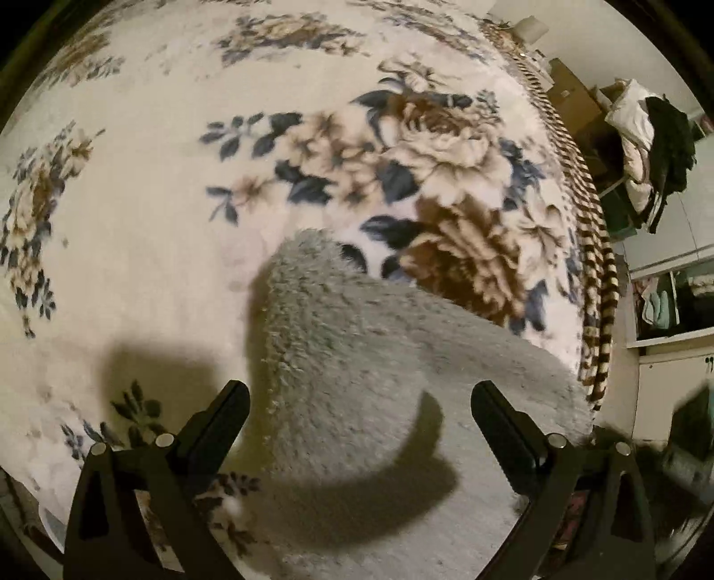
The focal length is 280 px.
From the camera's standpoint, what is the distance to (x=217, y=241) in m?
0.169

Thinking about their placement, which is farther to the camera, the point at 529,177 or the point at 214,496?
the point at 529,177

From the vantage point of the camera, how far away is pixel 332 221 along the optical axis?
199mm

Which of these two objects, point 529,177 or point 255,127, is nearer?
point 255,127

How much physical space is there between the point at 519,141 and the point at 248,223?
409 mm

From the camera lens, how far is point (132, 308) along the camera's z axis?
0.451ft

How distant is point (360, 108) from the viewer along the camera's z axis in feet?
0.765

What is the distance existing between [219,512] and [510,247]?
1.175 feet

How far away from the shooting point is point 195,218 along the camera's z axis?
165 mm

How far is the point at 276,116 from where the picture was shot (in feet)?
0.659

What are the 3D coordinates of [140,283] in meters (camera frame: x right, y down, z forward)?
(-0.153, -0.012, 0.143)

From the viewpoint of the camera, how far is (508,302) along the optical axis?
245 millimetres

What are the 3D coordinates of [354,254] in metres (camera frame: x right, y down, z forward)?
(-0.005, -0.034, 0.201)

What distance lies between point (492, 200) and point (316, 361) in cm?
26.0

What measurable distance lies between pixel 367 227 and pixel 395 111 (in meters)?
0.162

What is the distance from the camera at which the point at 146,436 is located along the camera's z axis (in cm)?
12.6

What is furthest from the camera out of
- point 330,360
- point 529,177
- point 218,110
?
point 529,177
